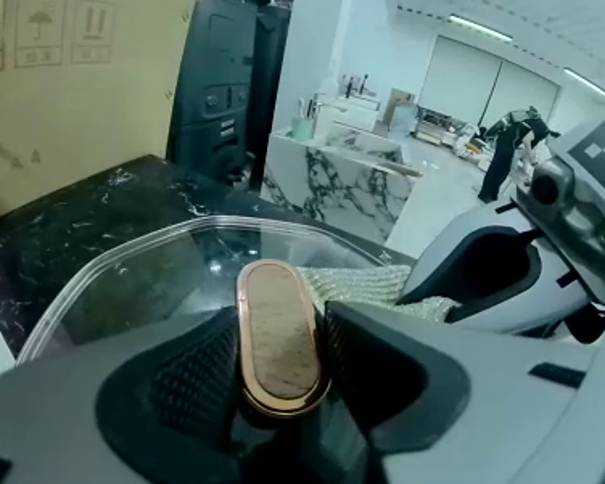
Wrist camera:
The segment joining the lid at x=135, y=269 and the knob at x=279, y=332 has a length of 151mm.
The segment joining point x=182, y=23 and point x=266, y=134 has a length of 1115mm.
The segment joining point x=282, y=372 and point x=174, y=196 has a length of 248mm.
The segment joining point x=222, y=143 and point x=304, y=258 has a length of 910mm.
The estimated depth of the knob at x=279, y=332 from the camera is 107mm.
